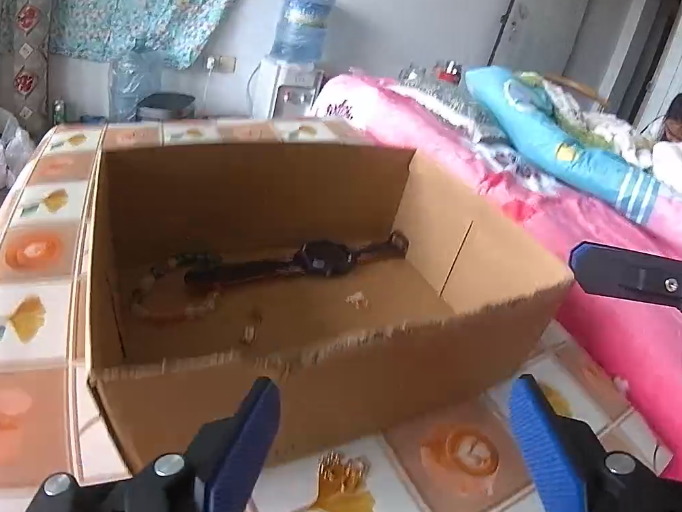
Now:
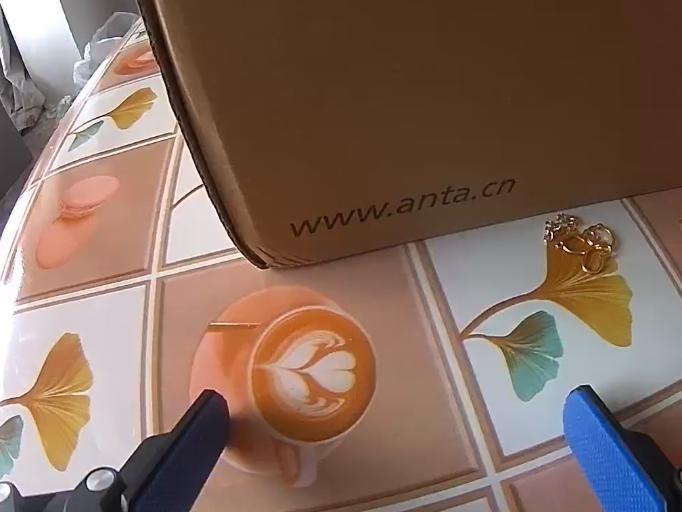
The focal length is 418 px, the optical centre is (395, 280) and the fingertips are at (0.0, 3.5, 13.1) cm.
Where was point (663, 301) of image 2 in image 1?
[398, 503]
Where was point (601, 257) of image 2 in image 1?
[355, 480]
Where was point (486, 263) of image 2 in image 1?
[283, 487]
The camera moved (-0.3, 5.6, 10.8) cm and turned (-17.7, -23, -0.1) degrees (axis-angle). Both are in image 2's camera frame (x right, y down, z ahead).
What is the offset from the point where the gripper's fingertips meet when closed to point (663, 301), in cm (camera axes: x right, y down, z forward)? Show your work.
Same point in image 1: (398, 503)
Lens distortion: too large to triangulate
Depth: about 13.7 cm
Right of the camera: about 10.3 cm
Down from the camera: about 0.8 cm
Offset = (right, down, depth) - fingertips = (10.3, 0.8, 13.7) - (0.0, 3.5, 13.1) = (10.3, -2.7, 0.6) cm
Would closing now pinch that exact spot? no
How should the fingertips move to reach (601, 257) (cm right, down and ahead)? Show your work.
Same point in image 1: (355, 480)
Lens distortion: too large to triangulate
Depth: about 14.8 cm
Right of the camera: about 8.0 cm
Down from the camera: about -0.9 cm
Offset = (right, down, depth) - fingertips = (8.0, -0.9, 14.8) - (0.0, 3.5, 13.1) = (8.0, -4.4, 1.7) cm
Would closing now pinch that exact spot? no
